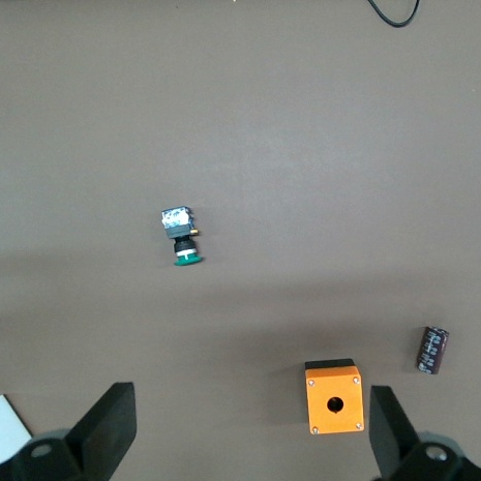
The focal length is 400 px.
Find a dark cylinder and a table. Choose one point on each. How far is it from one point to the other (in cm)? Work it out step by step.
Dark cylinder: pixel (431, 349), depth ≈ 56.0 cm
Table: pixel (249, 409), depth ≈ 59.6 cm
Offset across the image ≈ 27.7 cm
Depth offset = 59.6 - 56.0 = 3.6 cm
Straight-line distance = √(offset across the image² + depth offset²) = √(27.7² + 3.6²) = 27.9 cm
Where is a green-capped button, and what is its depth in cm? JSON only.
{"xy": [181, 240], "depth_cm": 55.3}
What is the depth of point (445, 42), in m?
0.545
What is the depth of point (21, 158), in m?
0.569
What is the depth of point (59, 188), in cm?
57.2
